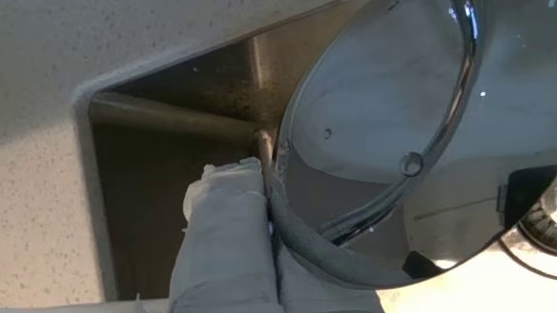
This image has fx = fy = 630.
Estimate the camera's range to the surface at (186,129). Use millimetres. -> Looks like 461 millimetres.
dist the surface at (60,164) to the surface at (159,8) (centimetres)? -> My estimate is 12.0 centimetres.
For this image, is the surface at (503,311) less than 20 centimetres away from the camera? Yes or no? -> no
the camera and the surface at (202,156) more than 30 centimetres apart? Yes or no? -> yes
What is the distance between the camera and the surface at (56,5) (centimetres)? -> Roughly 40.1 centimetres.
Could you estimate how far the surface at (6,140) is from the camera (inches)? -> I'd say 16.4 inches.
